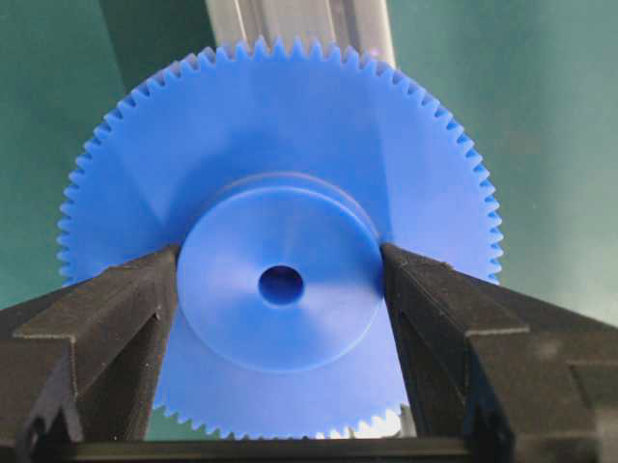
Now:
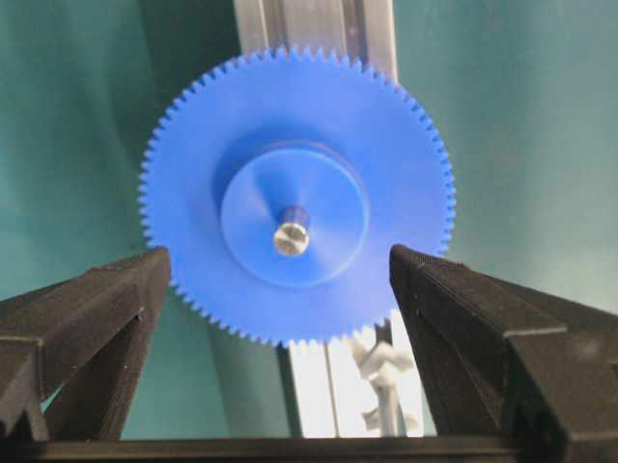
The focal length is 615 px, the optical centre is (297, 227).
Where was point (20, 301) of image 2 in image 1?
on the gripper
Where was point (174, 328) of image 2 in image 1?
hidden
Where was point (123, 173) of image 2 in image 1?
hidden
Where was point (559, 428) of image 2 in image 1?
on the gripper
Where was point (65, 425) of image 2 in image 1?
on the gripper
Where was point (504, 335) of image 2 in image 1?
on the gripper
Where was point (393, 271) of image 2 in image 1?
on the gripper
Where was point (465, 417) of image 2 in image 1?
on the gripper
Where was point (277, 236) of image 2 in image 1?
moved
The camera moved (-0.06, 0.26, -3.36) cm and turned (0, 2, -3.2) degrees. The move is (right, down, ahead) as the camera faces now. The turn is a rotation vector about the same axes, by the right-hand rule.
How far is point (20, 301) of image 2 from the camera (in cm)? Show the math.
Match in image 1: it moves with the camera, so can't triangulate
Depth by eye ~ 11.6 cm
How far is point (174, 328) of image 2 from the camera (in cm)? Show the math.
Match in image 1: hidden, so can't triangulate
Depth by eye ~ 31.5 cm
